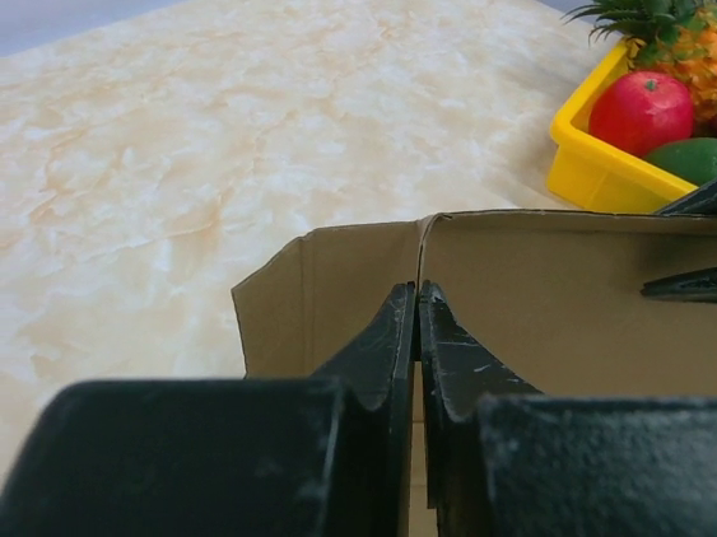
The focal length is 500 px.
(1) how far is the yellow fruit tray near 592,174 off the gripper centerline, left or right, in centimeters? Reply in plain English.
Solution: To line the gripper up with the yellow fruit tray near 592,174, it needs to move 12.3 cm to the right.
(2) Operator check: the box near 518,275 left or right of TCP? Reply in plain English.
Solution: The box near 518,275 lies to the gripper's right.
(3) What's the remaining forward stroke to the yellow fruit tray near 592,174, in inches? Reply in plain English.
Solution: The forward distance from the fingertips along the gripper's axis to the yellow fruit tray near 592,174 is 6.9 in.
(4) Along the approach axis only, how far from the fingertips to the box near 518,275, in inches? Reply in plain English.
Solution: Projected onto the approach axis, the distance from the fingertips to the box near 518,275 comes to 0.8 in.
